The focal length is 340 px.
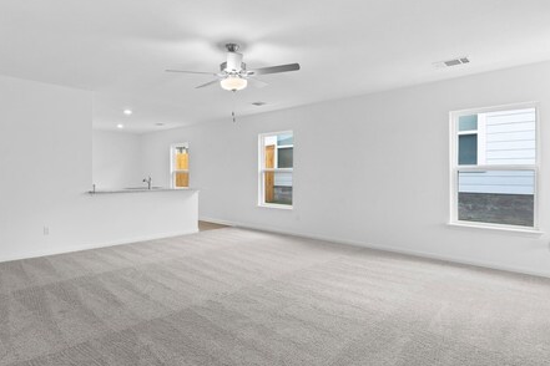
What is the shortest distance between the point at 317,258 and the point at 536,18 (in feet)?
11.8

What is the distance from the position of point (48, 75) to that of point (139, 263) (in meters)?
2.86

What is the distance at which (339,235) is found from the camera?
6347 mm

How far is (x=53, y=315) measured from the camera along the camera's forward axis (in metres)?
2.82

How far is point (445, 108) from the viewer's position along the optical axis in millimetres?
5099

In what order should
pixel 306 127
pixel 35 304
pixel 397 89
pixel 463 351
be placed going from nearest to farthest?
pixel 463 351, pixel 35 304, pixel 397 89, pixel 306 127

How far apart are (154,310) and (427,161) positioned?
14.1ft

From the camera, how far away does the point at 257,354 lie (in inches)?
91.5

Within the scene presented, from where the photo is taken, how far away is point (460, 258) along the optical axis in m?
5.01

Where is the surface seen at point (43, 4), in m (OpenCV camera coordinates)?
(-1.87, -1.44, 2.63)

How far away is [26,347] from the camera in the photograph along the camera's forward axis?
228 cm

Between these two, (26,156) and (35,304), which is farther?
(26,156)

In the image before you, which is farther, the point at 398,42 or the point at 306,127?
the point at 306,127

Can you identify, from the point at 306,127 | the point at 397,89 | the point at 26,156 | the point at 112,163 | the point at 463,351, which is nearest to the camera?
the point at 463,351

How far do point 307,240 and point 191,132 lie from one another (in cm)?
465

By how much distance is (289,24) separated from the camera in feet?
10.3

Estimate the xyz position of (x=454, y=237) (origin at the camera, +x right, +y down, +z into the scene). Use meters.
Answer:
(2.52, 0.76, 5.08)

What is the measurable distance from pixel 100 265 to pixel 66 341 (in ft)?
7.17

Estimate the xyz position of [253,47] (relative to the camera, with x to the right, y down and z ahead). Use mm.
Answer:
(-237, -1451, 3662)

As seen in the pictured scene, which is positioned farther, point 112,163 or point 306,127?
point 112,163

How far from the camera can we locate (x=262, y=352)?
2.34m

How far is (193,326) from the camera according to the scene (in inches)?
107

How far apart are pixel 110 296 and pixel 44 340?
0.91 meters
